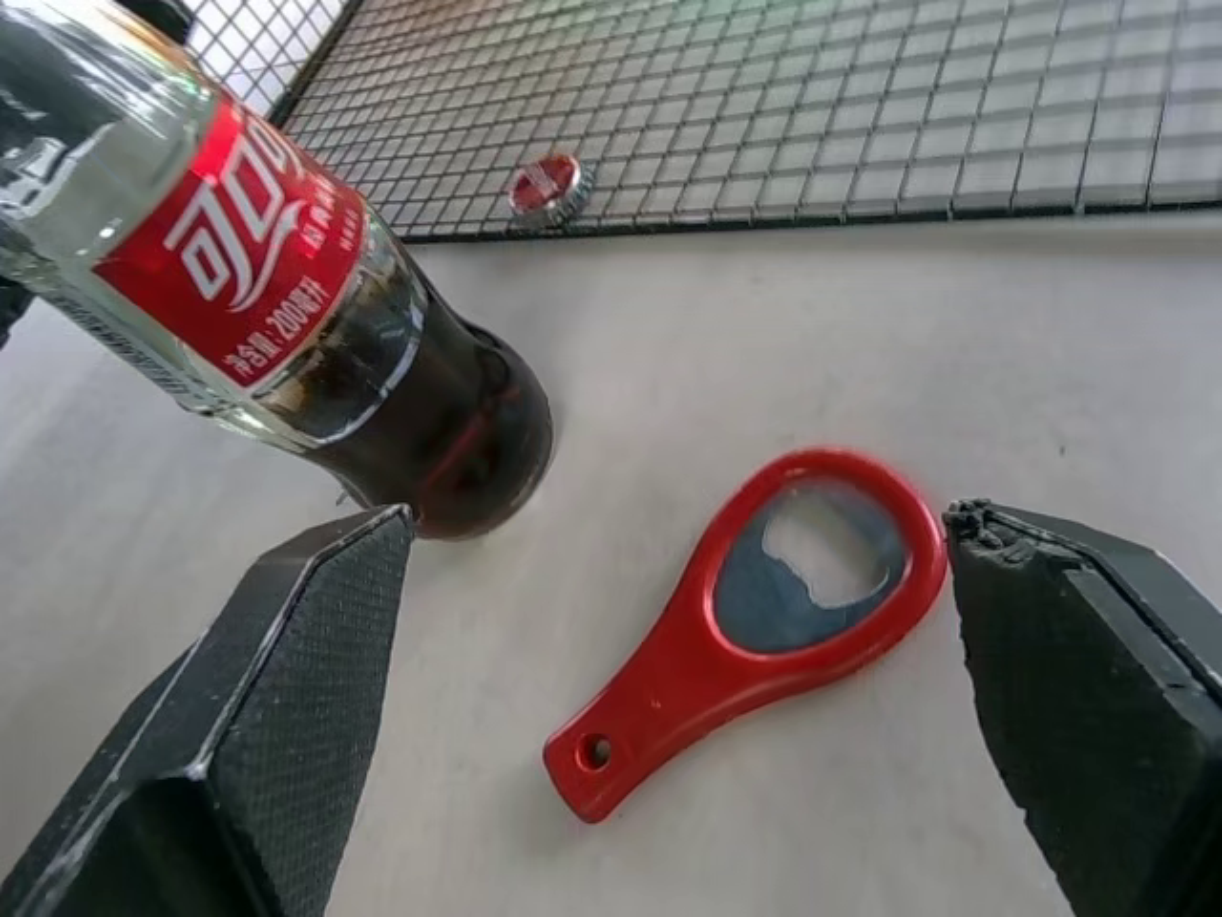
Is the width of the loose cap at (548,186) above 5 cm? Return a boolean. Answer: False
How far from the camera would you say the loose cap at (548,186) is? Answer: 23.9 cm.
